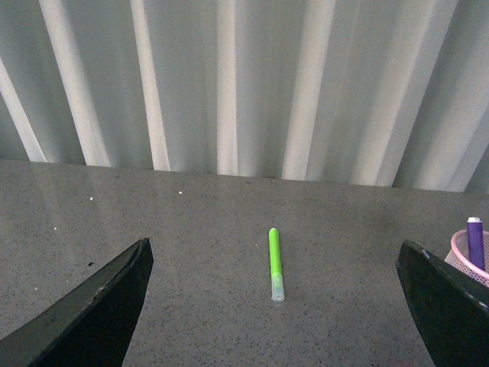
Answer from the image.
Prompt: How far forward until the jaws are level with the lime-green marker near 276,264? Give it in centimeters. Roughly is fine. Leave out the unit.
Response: 25

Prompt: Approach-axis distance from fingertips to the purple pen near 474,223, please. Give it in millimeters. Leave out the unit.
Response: 223

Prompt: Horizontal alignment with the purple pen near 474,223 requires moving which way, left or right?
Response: right

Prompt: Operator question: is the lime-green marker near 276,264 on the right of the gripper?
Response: Yes.

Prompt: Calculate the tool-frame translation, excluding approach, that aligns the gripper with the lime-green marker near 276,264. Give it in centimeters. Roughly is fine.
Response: right: 4 / down: 25

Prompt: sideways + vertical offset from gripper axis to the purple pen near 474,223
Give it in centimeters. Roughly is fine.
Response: right: 28 / down: 16

